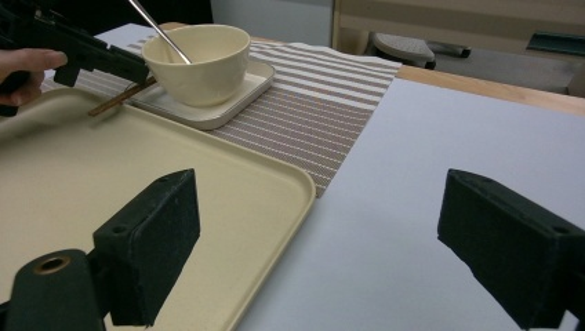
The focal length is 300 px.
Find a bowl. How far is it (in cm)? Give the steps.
Position in the image: (202, 83)
Edges: (149, 66), (246, 66)
Size in pixels = 246 - 149 = 97 px
Actual size ≈ 10.0 cm
Distance = focal length * actual size / size in pixels = 300 * 10.0 / 97 = 30.9 cm
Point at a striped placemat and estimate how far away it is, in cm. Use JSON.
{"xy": [301, 124], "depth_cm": 33.3}
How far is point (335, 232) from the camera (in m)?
0.228
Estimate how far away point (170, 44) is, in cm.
35.9
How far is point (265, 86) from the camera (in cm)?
37.9
